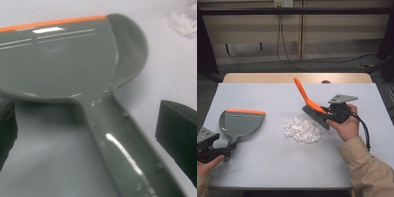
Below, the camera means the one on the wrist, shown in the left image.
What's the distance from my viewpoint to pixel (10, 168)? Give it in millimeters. Roughly 116 millimeters.
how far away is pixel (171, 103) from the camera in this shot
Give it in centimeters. It's about 9.7 centimeters away.
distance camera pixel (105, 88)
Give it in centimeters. Somewhere near 16.7 centimeters.
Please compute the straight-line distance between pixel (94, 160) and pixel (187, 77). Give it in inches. About 5.5 inches.
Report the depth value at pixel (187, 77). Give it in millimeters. Estimated at 206 millimeters.
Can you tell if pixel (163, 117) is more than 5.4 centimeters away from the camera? Yes.
